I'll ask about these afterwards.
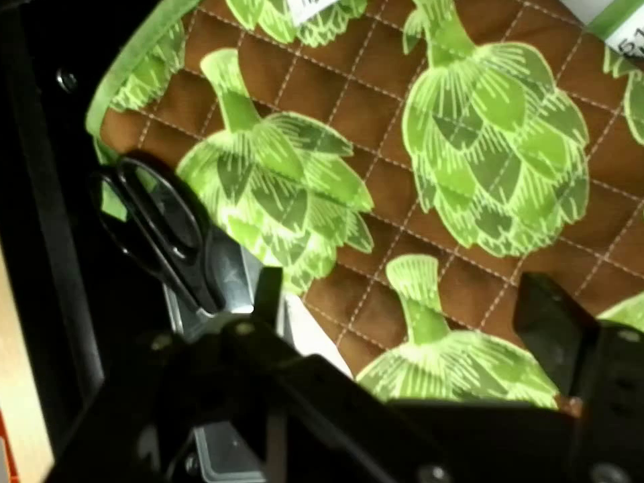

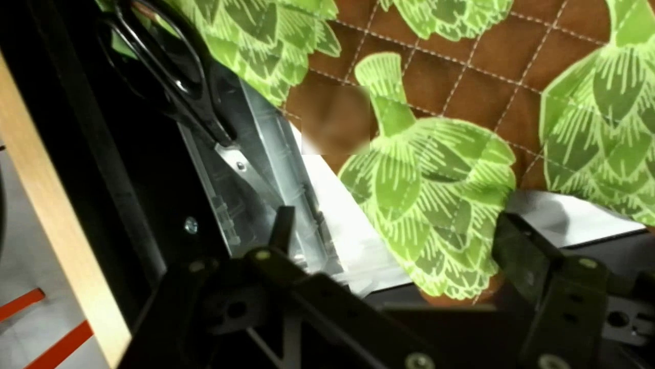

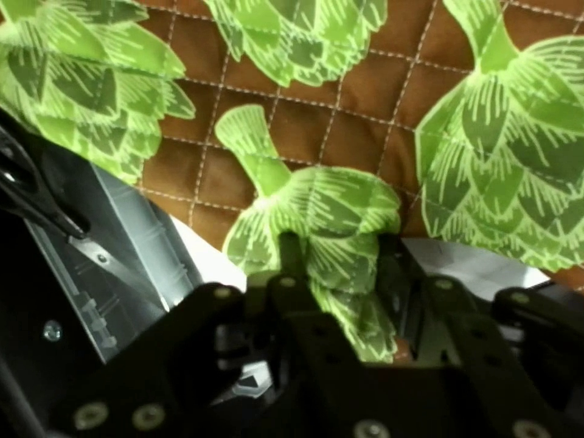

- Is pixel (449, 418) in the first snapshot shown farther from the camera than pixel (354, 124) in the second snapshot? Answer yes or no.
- No.
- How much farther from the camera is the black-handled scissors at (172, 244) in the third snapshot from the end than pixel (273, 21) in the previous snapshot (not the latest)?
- 57 mm.
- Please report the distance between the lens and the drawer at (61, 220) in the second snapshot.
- 151 mm.
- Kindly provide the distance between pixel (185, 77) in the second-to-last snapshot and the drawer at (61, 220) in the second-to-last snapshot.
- 79 mm.
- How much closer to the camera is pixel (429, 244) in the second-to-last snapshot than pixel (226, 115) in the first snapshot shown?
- 26 mm.
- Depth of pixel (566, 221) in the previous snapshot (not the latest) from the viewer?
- 169 mm.
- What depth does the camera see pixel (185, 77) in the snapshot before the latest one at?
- 172 mm.
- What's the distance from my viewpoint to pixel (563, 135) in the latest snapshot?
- 146 mm.
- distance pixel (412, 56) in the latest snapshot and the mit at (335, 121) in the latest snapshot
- 31 mm.
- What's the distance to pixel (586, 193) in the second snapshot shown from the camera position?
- 148 mm.
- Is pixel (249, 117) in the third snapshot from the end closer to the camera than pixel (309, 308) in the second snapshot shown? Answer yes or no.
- No.
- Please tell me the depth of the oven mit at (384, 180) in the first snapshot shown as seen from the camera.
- 190 mm.
